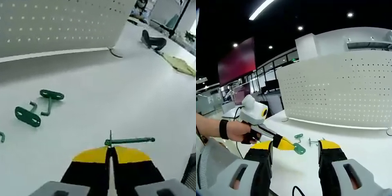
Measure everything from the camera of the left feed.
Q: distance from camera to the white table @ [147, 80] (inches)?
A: 18.0
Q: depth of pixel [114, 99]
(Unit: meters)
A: 0.328
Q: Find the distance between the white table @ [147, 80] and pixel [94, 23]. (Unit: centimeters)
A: 24.5
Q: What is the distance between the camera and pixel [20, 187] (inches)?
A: 5.4
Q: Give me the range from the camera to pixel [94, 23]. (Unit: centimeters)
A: 38.6
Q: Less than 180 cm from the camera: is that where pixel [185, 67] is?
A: Yes
